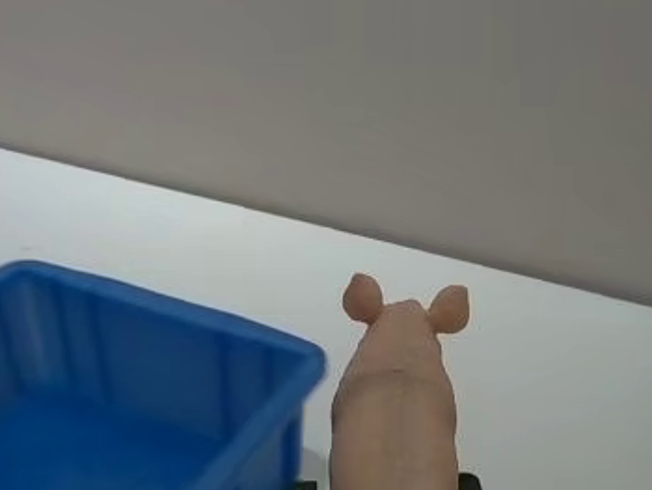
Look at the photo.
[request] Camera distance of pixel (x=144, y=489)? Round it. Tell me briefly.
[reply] The z-distance from the camera to pixel (x=144, y=489) is 13 inches.
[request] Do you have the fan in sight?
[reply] No
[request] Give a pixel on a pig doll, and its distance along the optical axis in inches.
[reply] (x=393, y=448), 6 inches
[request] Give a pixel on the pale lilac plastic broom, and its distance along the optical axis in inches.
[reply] I don't see the pale lilac plastic broom anywhere in the frame.
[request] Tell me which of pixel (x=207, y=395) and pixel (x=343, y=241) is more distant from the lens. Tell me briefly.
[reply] Ranking pixel (x=207, y=395) and pixel (x=343, y=241) by depth, the farther comes out as pixel (x=343, y=241).
